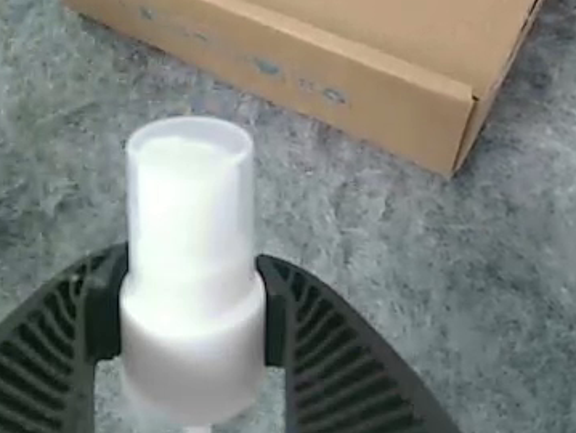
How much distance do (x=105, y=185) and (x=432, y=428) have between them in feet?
0.61

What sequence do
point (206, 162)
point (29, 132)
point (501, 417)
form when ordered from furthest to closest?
point (29, 132)
point (501, 417)
point (206, 162)

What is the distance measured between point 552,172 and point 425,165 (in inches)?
1.57

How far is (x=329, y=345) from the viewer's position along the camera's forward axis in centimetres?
10.8

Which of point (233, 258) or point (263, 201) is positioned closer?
point (233, 258)

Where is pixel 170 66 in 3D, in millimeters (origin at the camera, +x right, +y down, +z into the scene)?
(-45, -57, 269)

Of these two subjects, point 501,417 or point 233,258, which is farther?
point 501,417

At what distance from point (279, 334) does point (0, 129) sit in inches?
7.50

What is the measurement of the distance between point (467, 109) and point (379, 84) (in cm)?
2.5

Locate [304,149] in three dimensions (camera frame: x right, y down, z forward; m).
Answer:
(0.006, -0.023, 0.252)

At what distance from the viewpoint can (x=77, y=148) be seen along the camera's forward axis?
0.26 meters

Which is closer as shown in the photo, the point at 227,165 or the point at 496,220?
the point at 227,165

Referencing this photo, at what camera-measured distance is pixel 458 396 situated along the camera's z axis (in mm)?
220

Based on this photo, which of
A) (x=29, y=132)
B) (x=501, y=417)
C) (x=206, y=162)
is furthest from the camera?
(x=29, y=132)

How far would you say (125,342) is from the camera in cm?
11.8

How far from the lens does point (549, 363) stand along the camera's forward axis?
22.0 cm

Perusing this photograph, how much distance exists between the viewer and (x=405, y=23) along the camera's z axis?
26.4 centimetres

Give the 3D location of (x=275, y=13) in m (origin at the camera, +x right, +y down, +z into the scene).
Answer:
(-0.004, -0.058, 0.205)

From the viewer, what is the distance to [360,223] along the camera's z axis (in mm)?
241

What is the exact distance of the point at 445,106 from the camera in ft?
0.65

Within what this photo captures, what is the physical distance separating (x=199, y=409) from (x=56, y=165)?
0.542 ft

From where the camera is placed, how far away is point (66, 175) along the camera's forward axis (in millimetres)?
259

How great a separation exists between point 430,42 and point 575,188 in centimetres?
7.0
